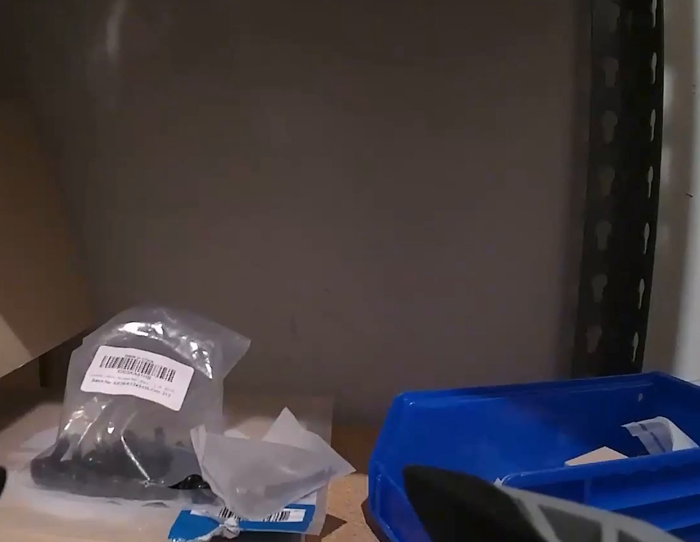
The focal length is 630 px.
| true distance the spot at pixel (383, 281) to the spot at pixel (300, 451) | 23.0 cm |
| the spot at pixel (605, 221) or the spot at pixel (626, 434) farther away | the spot at pixel (605, 221) |
| distance camera to the spot at pixel (300, 451) | 28.5 cm |
| foreground pick, the spot at pixel (277, 411) vs the spot at pixel (383, 281) | the spot at pixel (277, 411) |
| depth at the spot at pixel (554, 157) | 48.5 cm |
| the spot at pixel (624, 417) z distance from camera | 38.4 cm |
